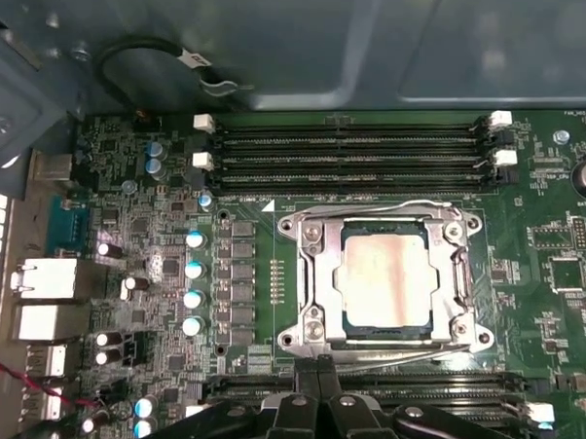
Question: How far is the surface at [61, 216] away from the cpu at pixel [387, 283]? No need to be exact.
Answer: 16 cm

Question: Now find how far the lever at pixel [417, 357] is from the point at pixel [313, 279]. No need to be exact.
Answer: 6 cm

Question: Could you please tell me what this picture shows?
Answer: It shows a green computer motherboard inside a metal case, with a processor in its socket and a black gripper at the bottom edge of the view.

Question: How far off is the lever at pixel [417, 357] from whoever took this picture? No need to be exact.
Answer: 18 cm

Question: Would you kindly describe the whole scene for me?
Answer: A green circuit board is mounted in a grey metal case, with a shiny processor held in a silvery socket frame near the middle. Rows of long black memory slots lie above and below the socket, while small components and metal-shelled connectors fill the left side. A black gripper reaches in from the bottom, and a dark cable is visible near the case wall at the top left.

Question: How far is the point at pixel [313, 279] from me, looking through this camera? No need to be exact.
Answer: 19 cm

